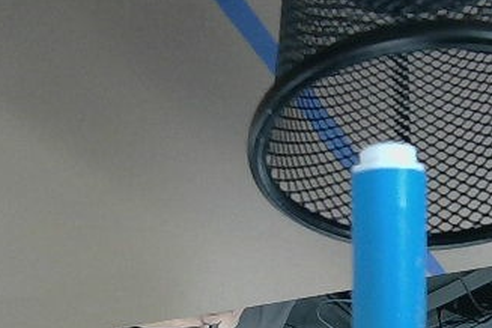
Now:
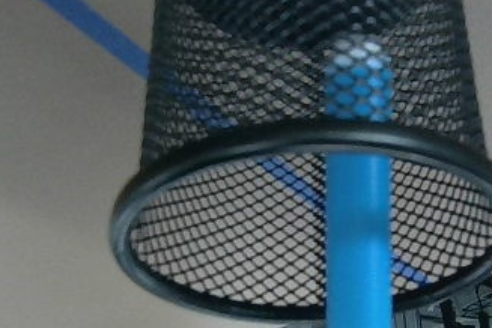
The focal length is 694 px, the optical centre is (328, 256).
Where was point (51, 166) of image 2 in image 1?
[115, 99]
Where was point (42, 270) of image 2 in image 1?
[71, 210]
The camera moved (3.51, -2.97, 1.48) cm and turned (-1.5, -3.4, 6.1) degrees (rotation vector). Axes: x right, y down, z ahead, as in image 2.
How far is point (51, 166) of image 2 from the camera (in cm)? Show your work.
In image 1: (115, 99)
Lens distortion: small
Corrected for the turn = (115, 99) rotated by (1.5, 3.4, -6.1) degrees = (142, 104)
Parallax in x = 142 − 51 = 91 px
Pixels from centre = 142 − 328 = -186 px
Depth = (focal length × move right − pixels from centre × move ahead) ÷ parallax = (694 × 3.51 − (-186) × 1.48) ÷ 91 = (2435.94 − (-275.28)) ÷ 91 = 2711.22 ÷ 91 = 29.8 cm
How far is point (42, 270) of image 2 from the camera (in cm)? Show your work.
In image 1: (71, 210)
Lens distortion: small
Corrected for the turn = (71, 210) rotated by (1.5, 3.4, -6.1) degrees = (112, 218)
Parallax in x = 112 − 42 = 70 px
Pixels from centre = 112 − 328 = -216 px
Depth = (focal length × move right − pixels from centre × move ahead) ÷ parallax = (694 × 3.51 − (-216) × 1.48) ÷ 70 = (2435.94 − (-319.68)) ÷ 70 = 2755.62 ÷ 70 = 39.4 cm
